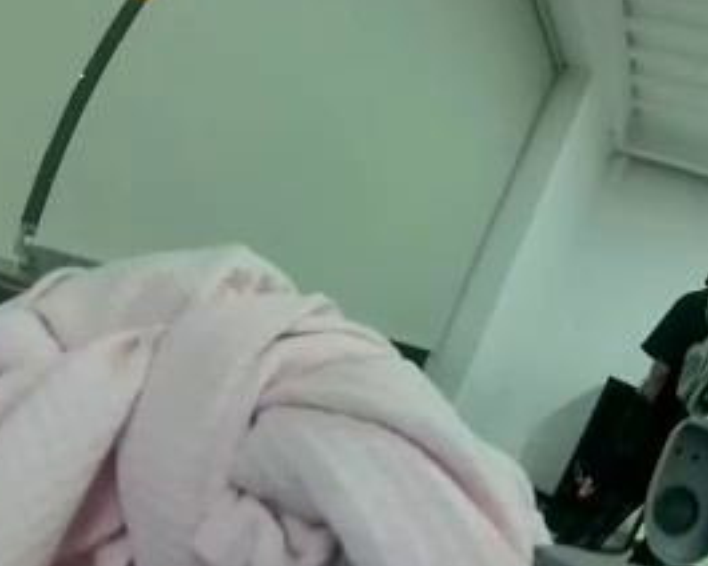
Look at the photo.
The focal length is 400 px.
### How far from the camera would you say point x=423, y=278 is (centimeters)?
171.7 centimeters

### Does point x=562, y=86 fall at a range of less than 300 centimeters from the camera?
Yes

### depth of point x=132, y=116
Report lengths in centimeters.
81.3 centimeters

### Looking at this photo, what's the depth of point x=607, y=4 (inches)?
63.6 inches

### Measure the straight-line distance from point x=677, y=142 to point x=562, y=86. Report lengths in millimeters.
1151 millimeters

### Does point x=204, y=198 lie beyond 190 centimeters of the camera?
No

